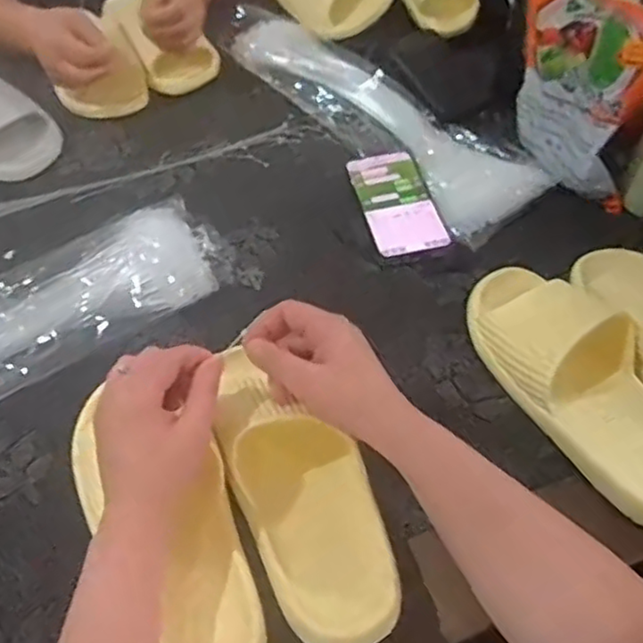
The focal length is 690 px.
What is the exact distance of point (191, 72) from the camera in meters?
0.86

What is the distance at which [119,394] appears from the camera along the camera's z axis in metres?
0.43

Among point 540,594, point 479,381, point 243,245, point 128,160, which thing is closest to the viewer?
point 540,594

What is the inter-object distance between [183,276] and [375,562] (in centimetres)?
30.6

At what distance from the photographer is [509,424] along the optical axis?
0.56 m

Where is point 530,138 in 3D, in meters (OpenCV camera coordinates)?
(0.224, -0.197, 0.760)

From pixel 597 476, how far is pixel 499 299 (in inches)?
6.74

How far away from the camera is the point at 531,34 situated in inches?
28.01

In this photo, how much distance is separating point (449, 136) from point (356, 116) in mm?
114

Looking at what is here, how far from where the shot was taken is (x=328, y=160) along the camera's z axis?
773 mm

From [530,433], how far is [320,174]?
368 mm

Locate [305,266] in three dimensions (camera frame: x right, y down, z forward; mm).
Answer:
(-16, -54, 671)

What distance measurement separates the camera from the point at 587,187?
72.0cm

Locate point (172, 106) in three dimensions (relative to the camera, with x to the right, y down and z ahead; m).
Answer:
(-0.184, -0.264, 0.843)

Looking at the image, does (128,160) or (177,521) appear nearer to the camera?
(177,521)

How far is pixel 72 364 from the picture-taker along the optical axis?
575mm

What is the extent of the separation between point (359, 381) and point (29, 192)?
0.49m

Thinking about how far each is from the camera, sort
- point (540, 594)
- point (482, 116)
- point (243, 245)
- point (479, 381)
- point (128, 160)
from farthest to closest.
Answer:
1. point (482, 116)
2. point (128, 160)
3. point (243, 245)
4. point (479, 381)
5. point (540, 594)

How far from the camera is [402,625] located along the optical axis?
47.2 centimetres

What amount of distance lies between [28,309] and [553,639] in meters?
0.48

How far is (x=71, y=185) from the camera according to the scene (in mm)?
753

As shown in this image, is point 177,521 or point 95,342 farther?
point 95,342
